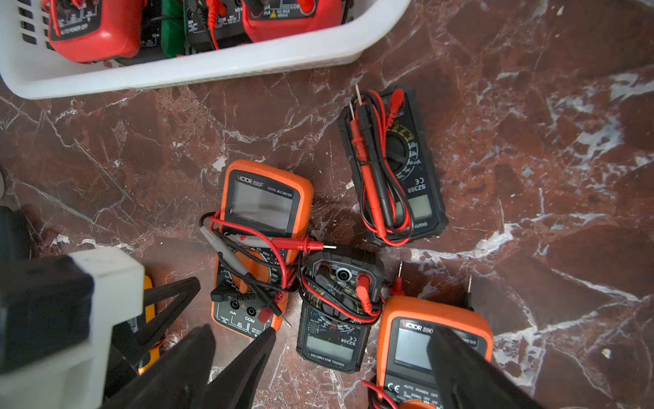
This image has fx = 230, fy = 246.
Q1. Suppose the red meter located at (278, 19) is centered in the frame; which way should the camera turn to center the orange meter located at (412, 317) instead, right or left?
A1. right

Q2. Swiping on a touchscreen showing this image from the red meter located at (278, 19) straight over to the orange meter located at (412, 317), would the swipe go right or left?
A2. right

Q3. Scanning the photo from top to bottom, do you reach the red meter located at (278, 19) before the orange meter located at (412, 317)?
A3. yes

